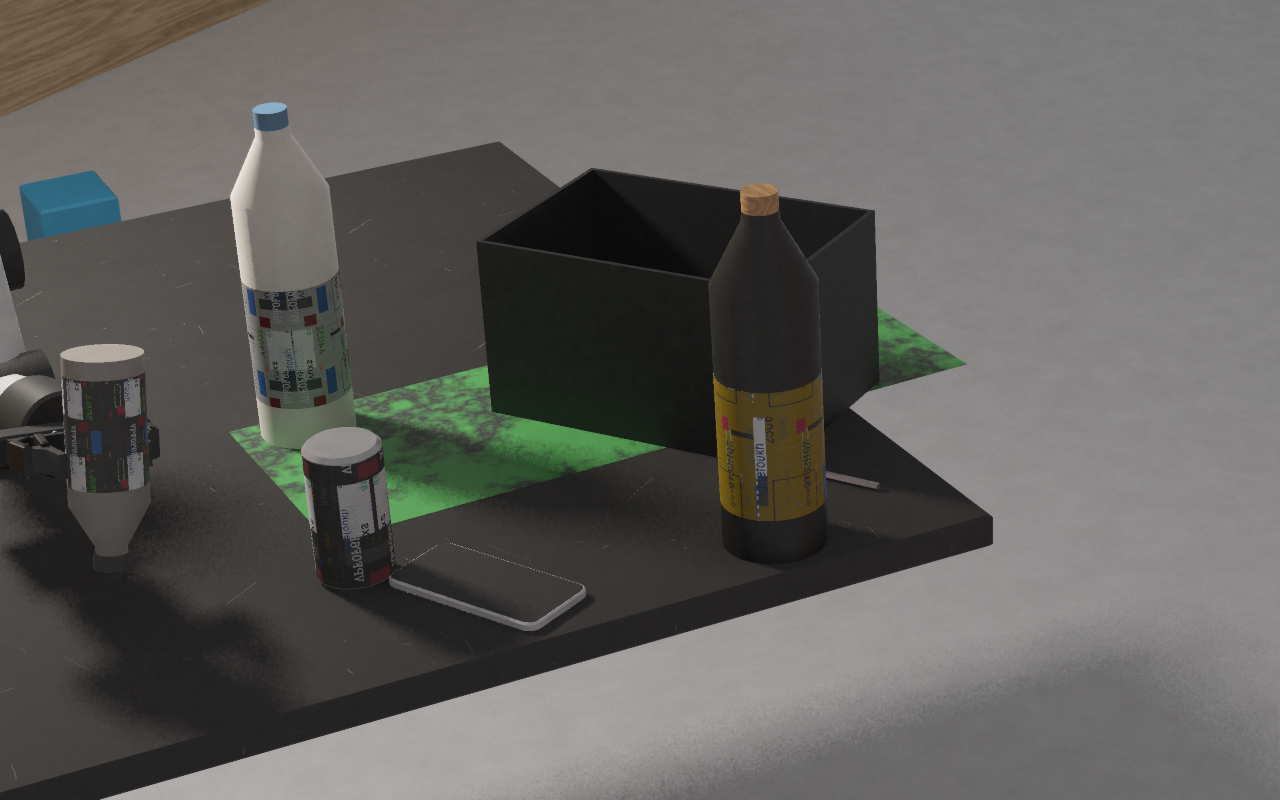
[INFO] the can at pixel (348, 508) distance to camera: 2.30 metres
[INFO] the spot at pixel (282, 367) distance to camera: 2.55 metres
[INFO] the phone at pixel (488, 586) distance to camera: 2.31 metres
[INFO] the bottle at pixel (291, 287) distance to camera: 2.52 metres
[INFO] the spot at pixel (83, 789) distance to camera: 2.12 metres
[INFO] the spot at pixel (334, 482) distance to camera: 2.29 metres
